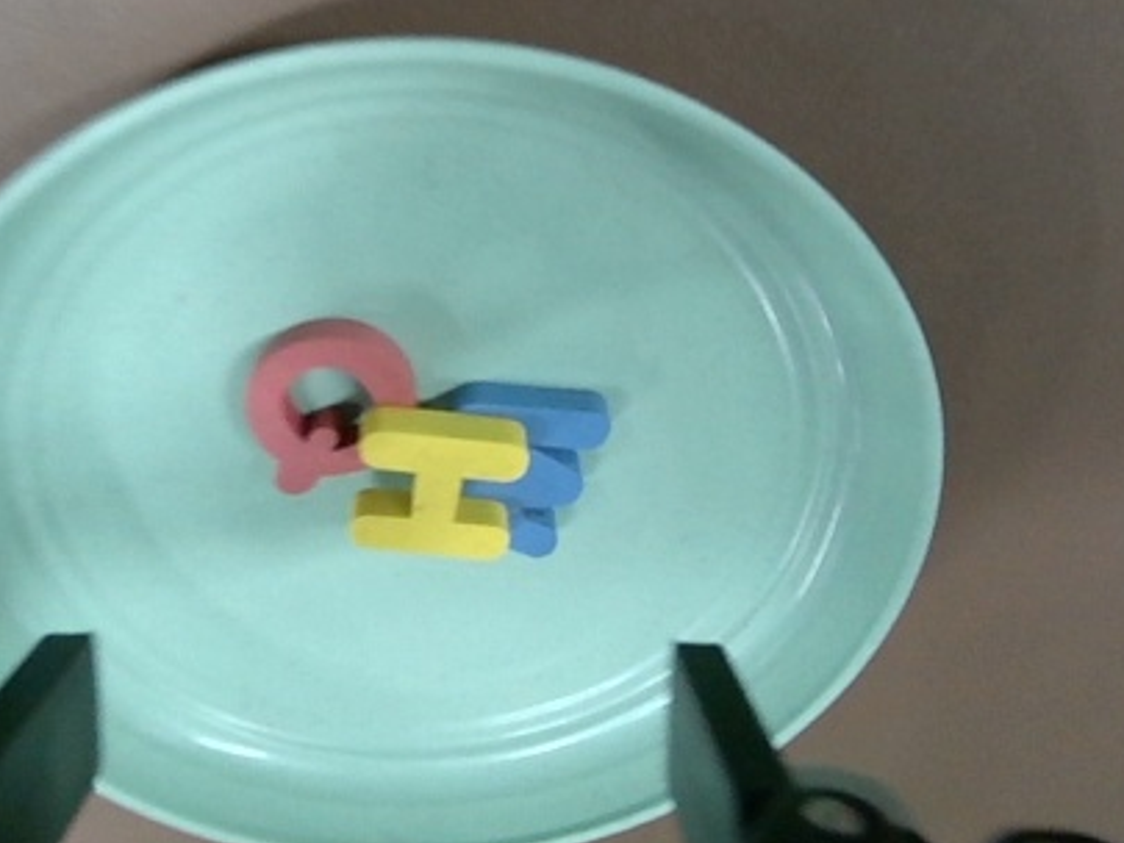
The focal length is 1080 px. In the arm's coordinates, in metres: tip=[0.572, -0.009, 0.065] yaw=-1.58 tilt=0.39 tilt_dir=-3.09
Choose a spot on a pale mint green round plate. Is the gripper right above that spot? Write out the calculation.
Pale mint green round plate: pixel (539, 217)
Spot straight below the gripper: (392, 488)
Gap right in the picture ≈ 0.029 m
Gap up in the picture ≈ 0.053 m
Picture right, in the arm's axes = (cos(yaw), sin(yaw)) = (cos(-1.58), sin(-1.58)) = (-0.009, -1.000)
Picture up, in the arm's axes = (-sin(yaw), cos(yaw)) = (1.000, -0.009)
Move = gap right × picture right + gap up × picture up = 0.029 × (-0.009, -1.000) + 0.053 × (1.000, -0.009) = (0.053, -0.029) m
New position = tip + move = (0.572, -0.009) + (0.053, -0.029) = (0.625, -0.038) m
Distance to move = √(0.053² + (-0.029)²) = 0.060 m
Lined up (within 0.02 m)? 0.060 ≥ 0.02, so no
